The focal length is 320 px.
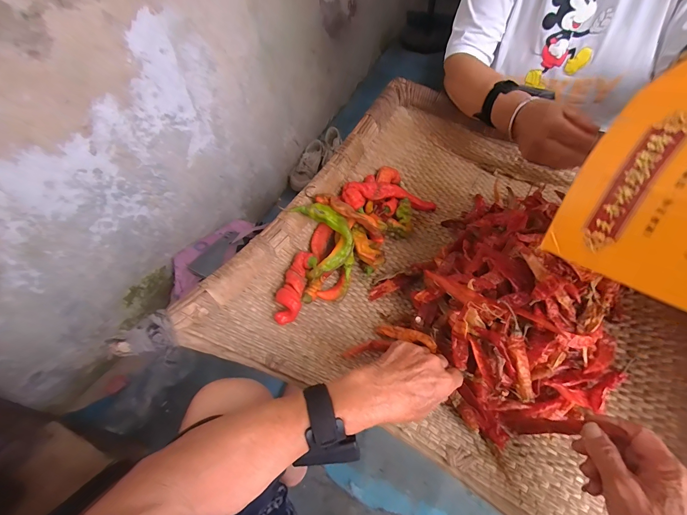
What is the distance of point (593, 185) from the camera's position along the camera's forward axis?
24.6cm

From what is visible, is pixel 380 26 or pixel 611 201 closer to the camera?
pixel 611 201

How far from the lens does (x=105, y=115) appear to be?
0.527 metres

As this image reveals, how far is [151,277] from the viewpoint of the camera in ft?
2.433

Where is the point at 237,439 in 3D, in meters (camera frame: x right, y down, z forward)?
(-0.092, 0.158, 0.279)

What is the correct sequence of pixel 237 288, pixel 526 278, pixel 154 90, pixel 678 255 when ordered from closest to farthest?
pixel 678 255 → pixel 526 278 → pixel 237 288 → pixel 154 90

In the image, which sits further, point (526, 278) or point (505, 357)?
point (526, 278)

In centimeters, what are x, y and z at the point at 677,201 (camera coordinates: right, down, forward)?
(21.8, -3.7, 20.9)

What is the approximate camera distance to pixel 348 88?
5.037ft

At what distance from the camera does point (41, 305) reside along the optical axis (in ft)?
1.789

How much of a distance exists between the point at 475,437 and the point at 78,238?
700 millimetres

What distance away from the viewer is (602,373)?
1.364ft

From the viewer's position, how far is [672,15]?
0.507 m

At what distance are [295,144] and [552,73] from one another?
2.581 ft

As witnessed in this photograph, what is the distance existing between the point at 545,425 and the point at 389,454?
0.449m

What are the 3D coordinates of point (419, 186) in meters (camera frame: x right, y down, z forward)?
(0.158, -0.148, 0.663)

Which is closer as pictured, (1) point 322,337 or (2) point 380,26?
(1) point 322,337

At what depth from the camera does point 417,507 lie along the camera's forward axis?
63.8 centimetres

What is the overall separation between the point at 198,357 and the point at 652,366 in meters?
0.861

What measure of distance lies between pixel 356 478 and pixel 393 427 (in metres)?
0.408

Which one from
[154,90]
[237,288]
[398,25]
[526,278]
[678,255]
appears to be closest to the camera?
[678,255]

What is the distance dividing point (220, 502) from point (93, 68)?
1.959ft

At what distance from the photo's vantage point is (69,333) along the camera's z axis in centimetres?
60.6
